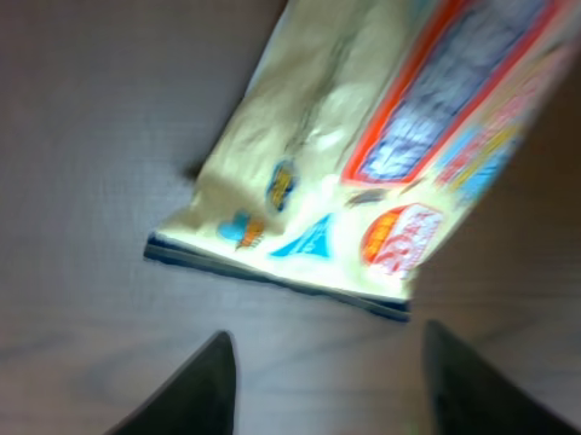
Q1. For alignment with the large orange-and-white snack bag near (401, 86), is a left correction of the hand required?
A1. no

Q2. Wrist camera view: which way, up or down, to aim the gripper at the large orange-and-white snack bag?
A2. up

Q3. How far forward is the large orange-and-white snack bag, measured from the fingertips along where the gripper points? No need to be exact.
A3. ~6 cm

